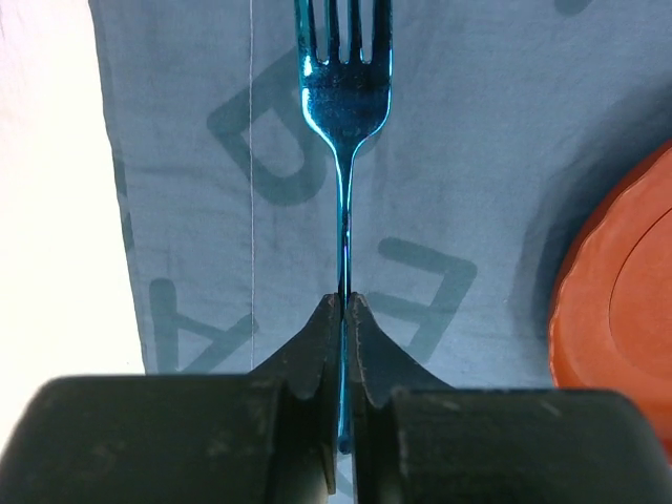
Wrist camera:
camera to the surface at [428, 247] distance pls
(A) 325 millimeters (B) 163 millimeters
B
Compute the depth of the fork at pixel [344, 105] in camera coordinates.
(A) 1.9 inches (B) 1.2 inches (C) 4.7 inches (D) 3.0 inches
C
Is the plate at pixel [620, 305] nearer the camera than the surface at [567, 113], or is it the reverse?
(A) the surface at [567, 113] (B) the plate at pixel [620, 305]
A
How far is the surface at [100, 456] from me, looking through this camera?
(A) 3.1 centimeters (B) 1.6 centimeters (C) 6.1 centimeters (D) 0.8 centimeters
A
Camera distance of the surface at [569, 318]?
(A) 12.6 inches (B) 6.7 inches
B
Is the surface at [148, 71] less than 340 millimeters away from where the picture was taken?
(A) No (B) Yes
B
